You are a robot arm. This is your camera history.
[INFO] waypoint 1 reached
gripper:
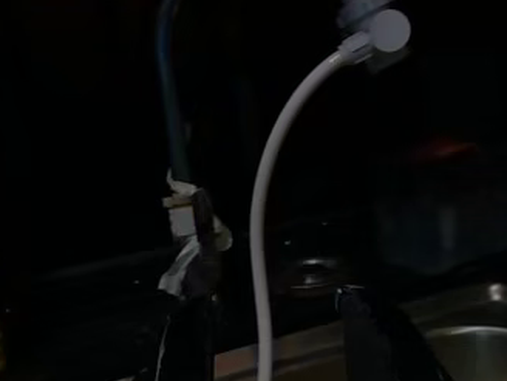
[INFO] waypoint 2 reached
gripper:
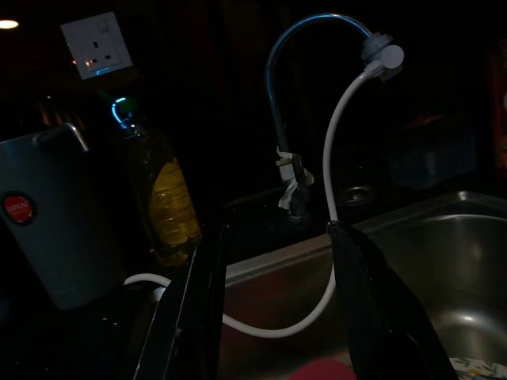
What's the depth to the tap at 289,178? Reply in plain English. Looking through the camera, the tap at 289,178 is about 20.4 inches away.
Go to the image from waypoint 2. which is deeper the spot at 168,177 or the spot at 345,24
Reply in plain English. Between the spot at 168,177 and the spot at 345,24, the greater distance from the camera belongs to the spot at 168,177.
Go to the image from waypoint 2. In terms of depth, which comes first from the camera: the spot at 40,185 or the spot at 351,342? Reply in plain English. Of the spot at 351,342 and the spot at 40,185, the one nearer the lens is the spot at 351,342.
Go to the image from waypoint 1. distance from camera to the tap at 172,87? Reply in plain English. The distance between the lens and the tap at 172,87 is 19.4 inches.
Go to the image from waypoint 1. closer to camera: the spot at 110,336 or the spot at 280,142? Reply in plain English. Between the spot at 110,336 and the spot at 280,142, the one closer to the camera is the spot at 280,142.
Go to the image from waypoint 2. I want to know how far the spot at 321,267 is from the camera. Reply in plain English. Relative to the camera, the spot at 321,267 sits at a depth of 19.4 inches.
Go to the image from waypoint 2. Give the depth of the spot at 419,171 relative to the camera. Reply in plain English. Seen from the camera, the spot at 419,171 lies at a depth of 21.5 inches.
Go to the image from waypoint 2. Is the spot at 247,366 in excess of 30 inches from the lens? no
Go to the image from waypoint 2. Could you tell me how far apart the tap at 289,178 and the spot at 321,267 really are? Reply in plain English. The direct distance between the tap at 289,178 and the spot at 321,267 works out to 5.8 inches.
